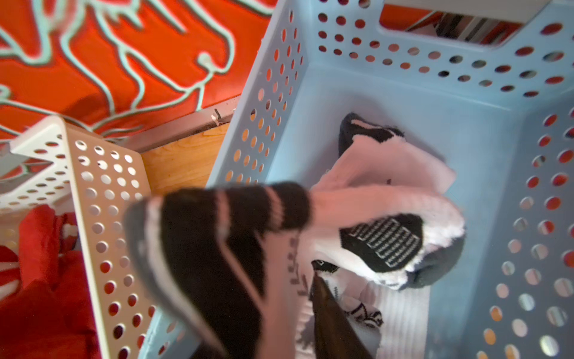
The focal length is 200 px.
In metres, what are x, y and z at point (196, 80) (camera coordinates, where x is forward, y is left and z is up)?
(0.219, 0.091, 0.095)

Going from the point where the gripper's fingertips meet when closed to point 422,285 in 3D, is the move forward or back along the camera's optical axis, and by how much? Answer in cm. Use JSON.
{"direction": "forward", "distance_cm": 4.5}

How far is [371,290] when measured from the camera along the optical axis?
163 mm

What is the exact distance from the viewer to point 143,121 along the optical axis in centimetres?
25.9

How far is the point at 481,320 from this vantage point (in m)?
0.14

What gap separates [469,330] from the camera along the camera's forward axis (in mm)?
146

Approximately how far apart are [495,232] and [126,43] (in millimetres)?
323

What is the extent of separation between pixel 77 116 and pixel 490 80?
0.40 meters

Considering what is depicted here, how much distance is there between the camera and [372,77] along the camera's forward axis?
0.637 ft

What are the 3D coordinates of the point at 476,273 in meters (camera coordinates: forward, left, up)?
(0.153, -0.150, -0.070)

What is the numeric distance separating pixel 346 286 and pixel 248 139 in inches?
5.28

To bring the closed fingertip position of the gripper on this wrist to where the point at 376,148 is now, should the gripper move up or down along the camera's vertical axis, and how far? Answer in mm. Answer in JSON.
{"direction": "up", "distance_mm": 68}

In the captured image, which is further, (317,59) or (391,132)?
(317,59)

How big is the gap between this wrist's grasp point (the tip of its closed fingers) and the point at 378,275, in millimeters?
62

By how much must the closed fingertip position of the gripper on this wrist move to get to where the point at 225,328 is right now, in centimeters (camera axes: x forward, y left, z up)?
(-4.6, 1.4, 1.6)

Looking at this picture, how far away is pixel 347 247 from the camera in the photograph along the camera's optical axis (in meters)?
0.12

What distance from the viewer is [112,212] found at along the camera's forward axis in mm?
180

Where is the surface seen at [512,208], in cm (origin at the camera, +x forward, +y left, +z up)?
(14.5, -16.8, -2.3)

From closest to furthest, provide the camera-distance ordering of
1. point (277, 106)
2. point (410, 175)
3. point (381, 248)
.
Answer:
point (381, 248)
point (410, 175)
point (277, 106)

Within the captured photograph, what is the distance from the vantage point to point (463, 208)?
6.36 inches

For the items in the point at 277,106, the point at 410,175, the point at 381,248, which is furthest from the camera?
the point at 277,106

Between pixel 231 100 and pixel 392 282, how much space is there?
23.8 centimetres

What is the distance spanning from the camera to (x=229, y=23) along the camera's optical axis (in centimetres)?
16.9

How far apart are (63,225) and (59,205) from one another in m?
0.06

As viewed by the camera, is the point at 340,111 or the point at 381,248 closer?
the point at 381,248

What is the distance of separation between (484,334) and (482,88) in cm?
16.9
